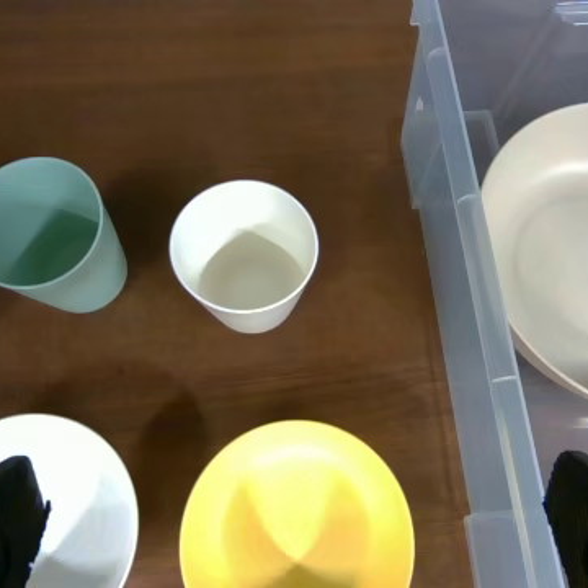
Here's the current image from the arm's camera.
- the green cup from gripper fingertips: 30.6 centimetres
